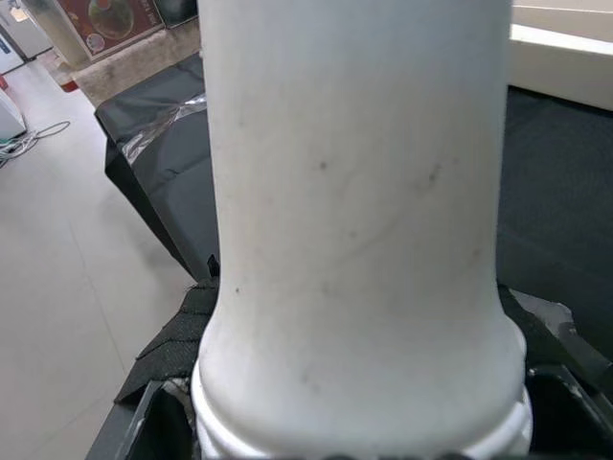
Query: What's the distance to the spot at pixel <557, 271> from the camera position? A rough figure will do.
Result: 7in
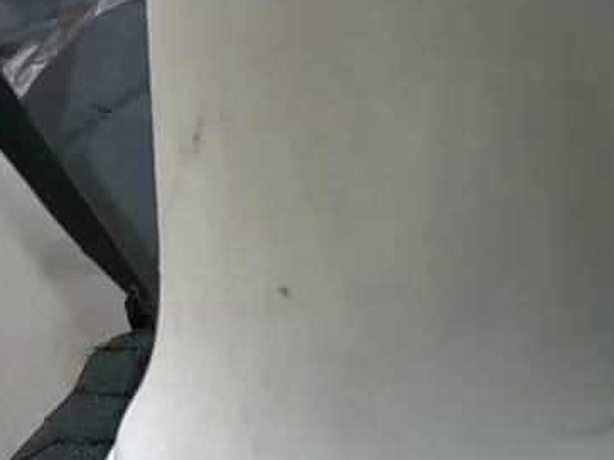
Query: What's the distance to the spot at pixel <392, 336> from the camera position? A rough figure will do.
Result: 2in
